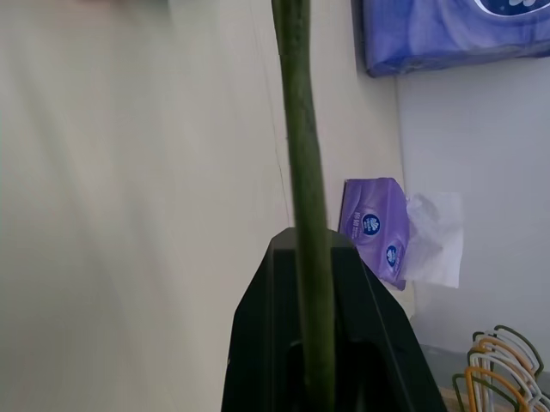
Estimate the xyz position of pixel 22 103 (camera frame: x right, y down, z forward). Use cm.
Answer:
(-9.8, -4.0, 13.1)

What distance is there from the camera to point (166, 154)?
188 millimetres

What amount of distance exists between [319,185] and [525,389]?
0.442 metres

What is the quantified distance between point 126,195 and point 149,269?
0.135 ft

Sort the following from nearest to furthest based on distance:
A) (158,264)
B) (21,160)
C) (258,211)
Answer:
(21,160) < (158,264) < (258,211)

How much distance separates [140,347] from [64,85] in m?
0.129

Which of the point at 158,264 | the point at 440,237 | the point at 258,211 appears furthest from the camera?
the point at 440,237

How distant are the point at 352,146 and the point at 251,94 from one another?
20.7 centimetres

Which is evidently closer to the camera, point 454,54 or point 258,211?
point 258,211

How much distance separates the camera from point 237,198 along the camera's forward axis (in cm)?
24.1

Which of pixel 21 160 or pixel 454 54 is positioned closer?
pixel 21 160

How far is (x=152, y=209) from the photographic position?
0.180m

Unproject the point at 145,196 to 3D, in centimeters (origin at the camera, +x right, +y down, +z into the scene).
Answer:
(-6.7, -0.4, 17.6)

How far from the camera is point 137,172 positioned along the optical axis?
0.172m

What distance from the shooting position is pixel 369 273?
73 mm

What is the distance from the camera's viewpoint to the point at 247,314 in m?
0.066

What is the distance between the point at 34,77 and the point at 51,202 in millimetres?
50

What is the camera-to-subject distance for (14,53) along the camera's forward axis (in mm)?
128

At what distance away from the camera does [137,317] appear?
0.563ft

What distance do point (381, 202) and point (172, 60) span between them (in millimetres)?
268

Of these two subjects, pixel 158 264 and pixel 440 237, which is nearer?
pixel 158 264

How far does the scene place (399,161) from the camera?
58.9cm

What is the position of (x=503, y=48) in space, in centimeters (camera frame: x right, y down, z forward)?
(27.0, -18.5, 39.8)
